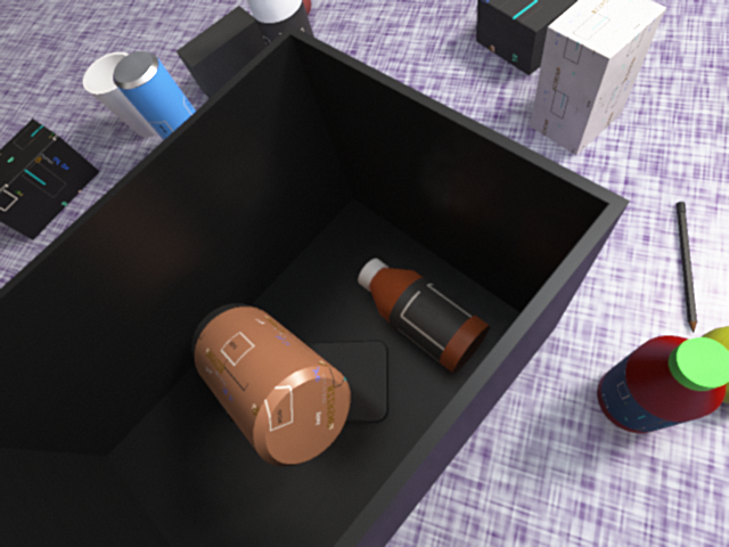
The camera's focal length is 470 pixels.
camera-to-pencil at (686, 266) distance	0.429 m
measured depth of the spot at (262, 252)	0.464 m
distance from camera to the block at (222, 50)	0.589 m
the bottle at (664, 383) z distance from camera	0.300 m
